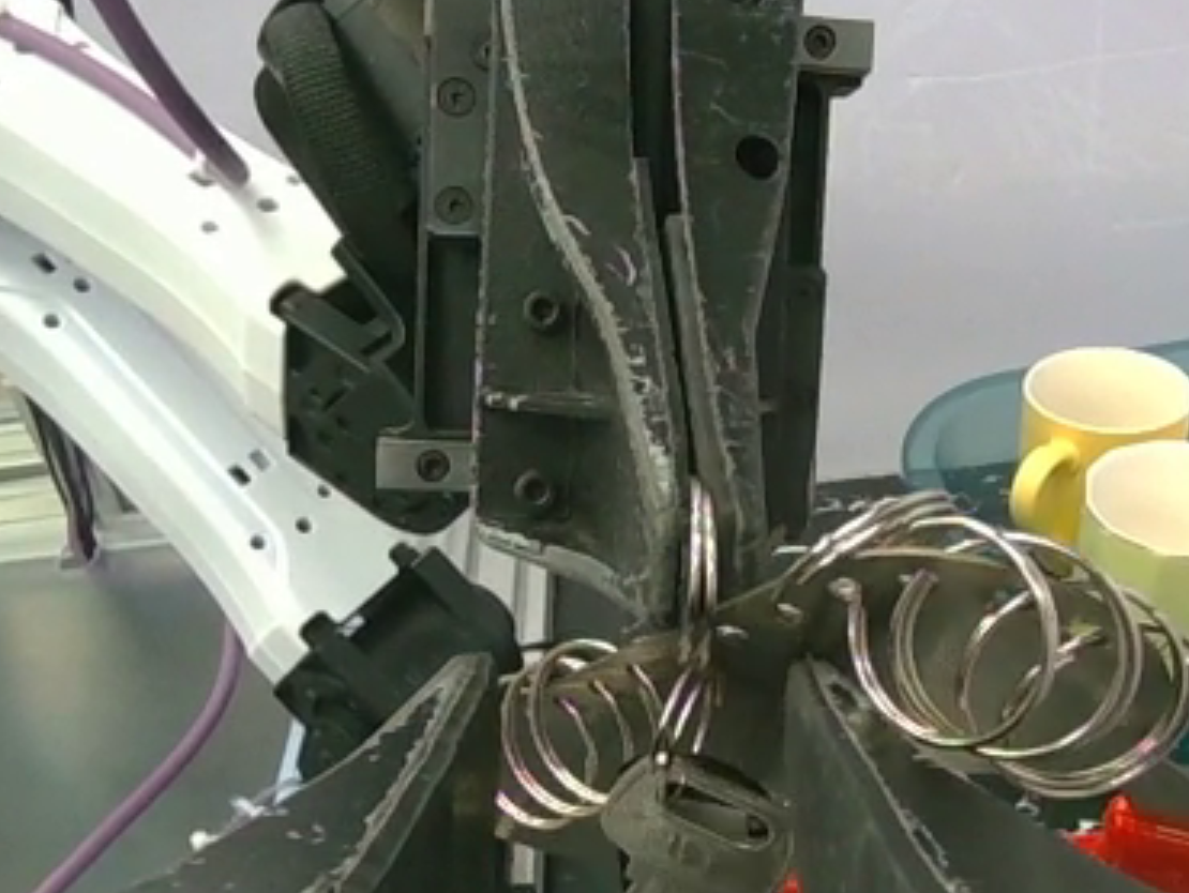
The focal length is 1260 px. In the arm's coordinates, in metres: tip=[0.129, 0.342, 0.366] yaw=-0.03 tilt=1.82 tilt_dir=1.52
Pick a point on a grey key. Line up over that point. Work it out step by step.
Grey key: at (702, 836)
Going straight down, the gripper lands at: (640, 685)
Gap right in the picture ≈ 0.006 m
Gap up in the picture ≈ -0.014 m
Picture right, in the arm's axes = (cos(yaw), sin(yaw)) = (cos(-0.03), sin(-0.03)) = (1.000, -0.030)
Picture up, in the arm's axes = (-sin(yaw), cos(yaw)) = (0.030, 1.000)
Move = gap right × picture right + gap up × picture up = 0.006 × (1.000, -0.030) + (-0.014) × (0.030, 1.000) = (0.006, -0.014) m
Goal = tip + move = (0.129, 0.342) + (0.006, -0.014) = (0.135, 0.328) m
Distance to move = √(0.006² + (-0.014)²) = 0.015 m
Lined up to begin with (within 0.02 m)? 0.015 < 0.02, so yes
